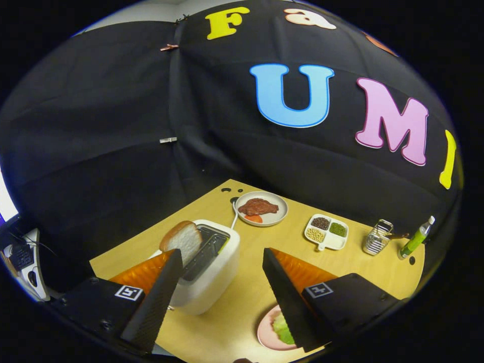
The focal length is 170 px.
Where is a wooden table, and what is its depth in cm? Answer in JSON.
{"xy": [351, 267], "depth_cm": 33.1}
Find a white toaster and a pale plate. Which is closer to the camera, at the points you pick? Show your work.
White toaster: pixel (212, 285), depth ≈ 22.8 cm
Pale plate: pixel (275, 217), depth ≈ 57.9 cm
Compare the depths: 22.8 < 57.9
Closer to the camera: white toaster
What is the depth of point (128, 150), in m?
0.671
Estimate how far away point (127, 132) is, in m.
0.634
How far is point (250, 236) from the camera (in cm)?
50.7
